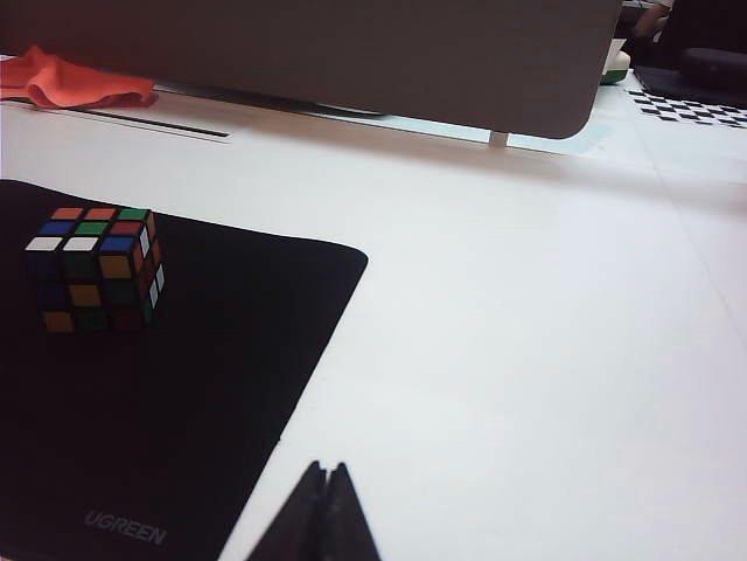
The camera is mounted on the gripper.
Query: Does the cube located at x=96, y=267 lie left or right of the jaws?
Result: Left
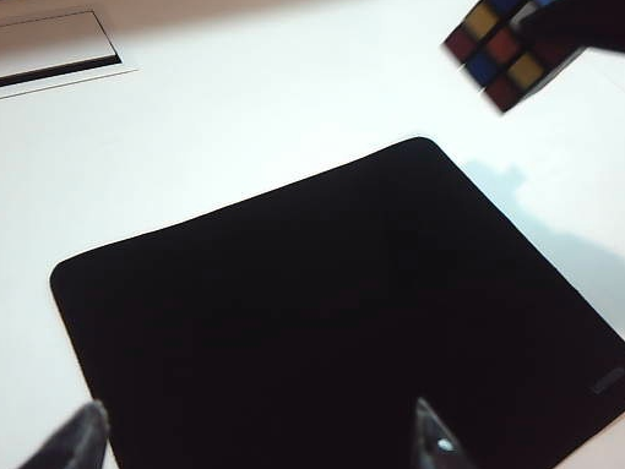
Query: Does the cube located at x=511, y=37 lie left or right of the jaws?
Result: Right
